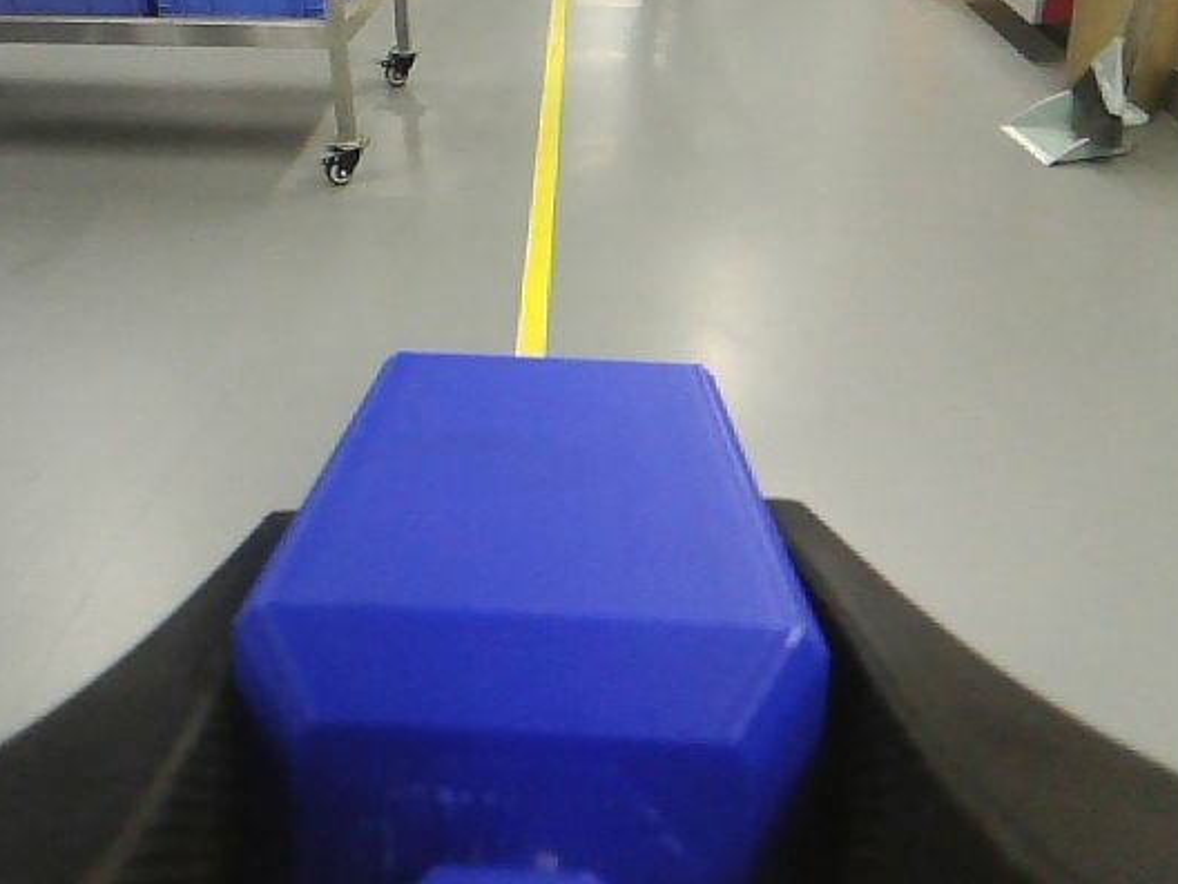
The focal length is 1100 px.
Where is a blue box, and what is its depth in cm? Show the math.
Location: (532, 644)
Opposite edges: (239, 619), (813, 619)
Size in the image = 813 - 239 = 574 px
Physical size ≈ 4.5 cm
Distance from the camera = focal length × physical size / size in the image = 1100 × 4.5 / 574 = 8.6 cm
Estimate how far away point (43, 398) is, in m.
1.923
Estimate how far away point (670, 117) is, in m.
3.056
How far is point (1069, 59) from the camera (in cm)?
301.8
